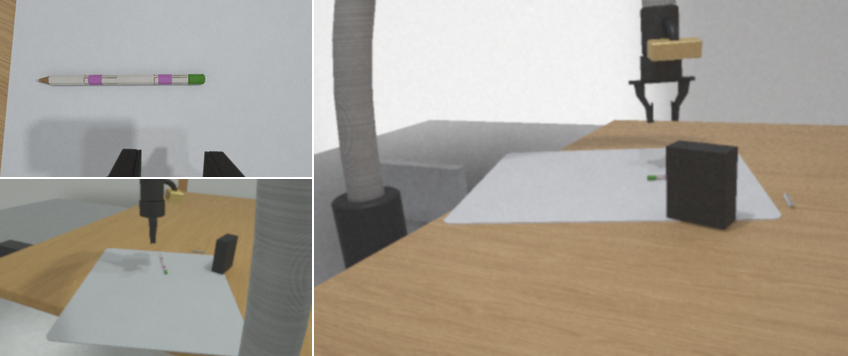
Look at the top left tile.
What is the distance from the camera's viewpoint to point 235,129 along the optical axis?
0.587 ft

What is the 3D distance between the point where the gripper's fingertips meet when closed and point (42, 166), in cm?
13.7

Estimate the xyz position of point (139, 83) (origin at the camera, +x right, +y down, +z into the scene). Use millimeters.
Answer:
(-13, -4, 168)

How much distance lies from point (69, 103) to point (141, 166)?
8.1 centimetres

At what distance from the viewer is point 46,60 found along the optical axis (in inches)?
6.80

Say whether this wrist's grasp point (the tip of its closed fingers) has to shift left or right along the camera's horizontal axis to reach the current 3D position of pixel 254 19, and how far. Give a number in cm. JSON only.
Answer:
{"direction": "right", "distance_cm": 7.0}

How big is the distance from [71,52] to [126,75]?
4.9 centimetres

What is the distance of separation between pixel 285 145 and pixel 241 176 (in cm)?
13.0

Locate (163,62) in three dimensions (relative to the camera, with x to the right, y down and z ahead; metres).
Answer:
(0.006, -0.021, 0.173)

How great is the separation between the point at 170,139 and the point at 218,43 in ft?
0.286

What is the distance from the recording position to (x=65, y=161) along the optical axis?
0.181 metres

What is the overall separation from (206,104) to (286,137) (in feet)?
0.243

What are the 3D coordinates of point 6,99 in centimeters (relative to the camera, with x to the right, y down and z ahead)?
(-12.4, 0.9, 17.8)

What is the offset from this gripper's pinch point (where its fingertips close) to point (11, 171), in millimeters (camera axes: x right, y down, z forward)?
(-130, 35, 84)

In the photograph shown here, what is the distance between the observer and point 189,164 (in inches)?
7.16

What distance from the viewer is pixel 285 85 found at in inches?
6.90

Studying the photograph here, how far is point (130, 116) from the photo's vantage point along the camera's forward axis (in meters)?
0.177

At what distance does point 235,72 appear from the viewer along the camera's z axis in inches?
6.86

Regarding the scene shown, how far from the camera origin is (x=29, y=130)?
0.178 metres

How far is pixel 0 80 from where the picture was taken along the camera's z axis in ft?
0.579

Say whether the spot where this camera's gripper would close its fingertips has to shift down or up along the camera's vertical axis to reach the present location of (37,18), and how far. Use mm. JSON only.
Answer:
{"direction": "up", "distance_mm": 90}

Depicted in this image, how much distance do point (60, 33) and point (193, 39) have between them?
4.17 inches
